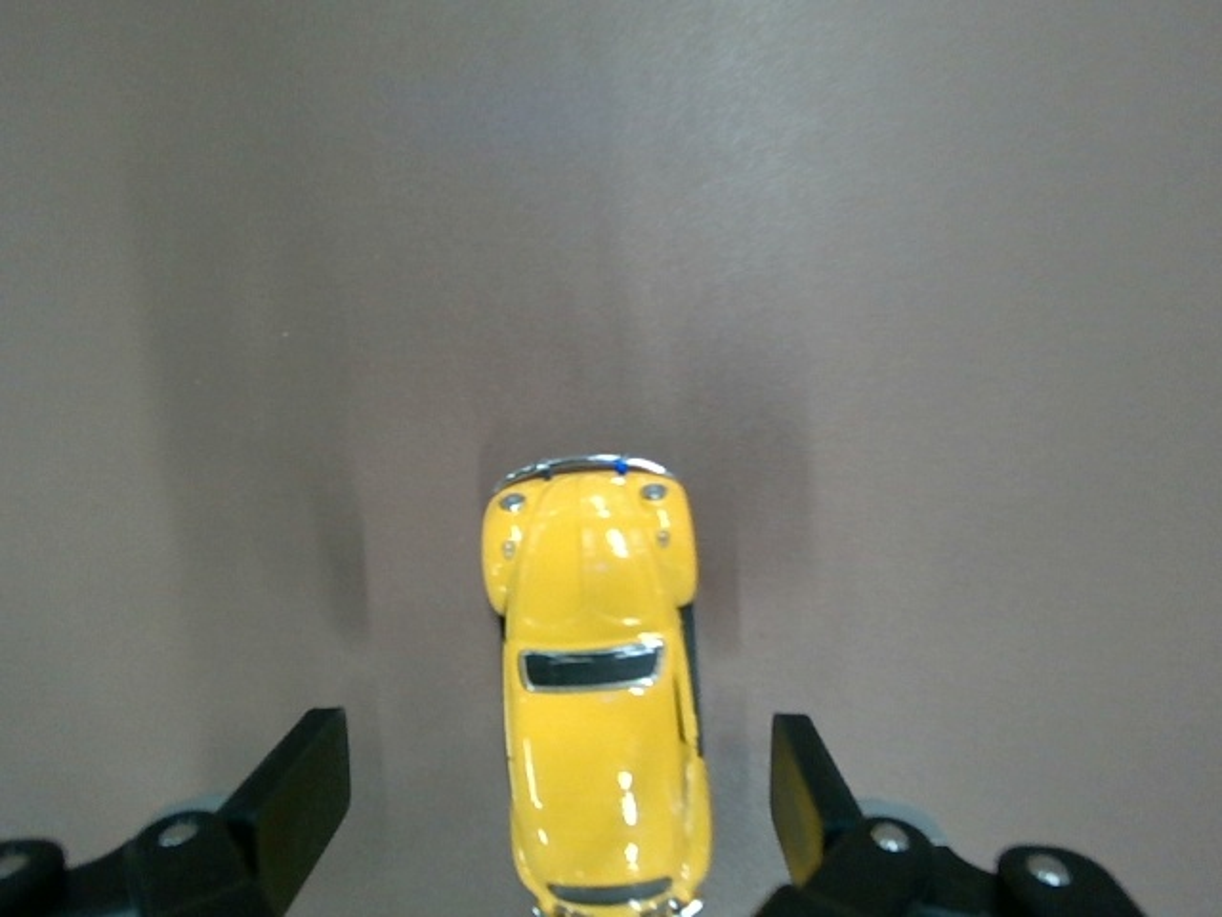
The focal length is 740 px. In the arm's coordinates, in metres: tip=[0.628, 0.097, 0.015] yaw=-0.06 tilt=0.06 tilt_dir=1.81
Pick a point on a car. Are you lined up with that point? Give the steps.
Car: pixel (596, 698)
Spot straight below the gripper: (567, 730)
Gap right in the picture ≈ 0.007 m
Gap up in the picture ≈ 0.013 m
Picture right, in the arm's axes = (cos(yaw), sin(yaw)) = (cos(-0.06), sin(-0.06)) = (0.998, -0.060)
Picture up, in the arm's axes = (-sin(yaw), cos(yaw)) = (0.060, 0.998)
Move = gap right × picture right + gap up × picture up = 0.007 × (0.998, -0.060) + 0.013 × (0.060, 0.998) = (0.008, 0.013) m
Target = tip + move = (0.628, 0.097) + (0.008, 0.013) = (0.636, 0.110) m
Distance to move = √(0.008² + 0.013²) = 0.015 m
Lined up (within 0.02 m)? 0.015 < 0.02, so yes
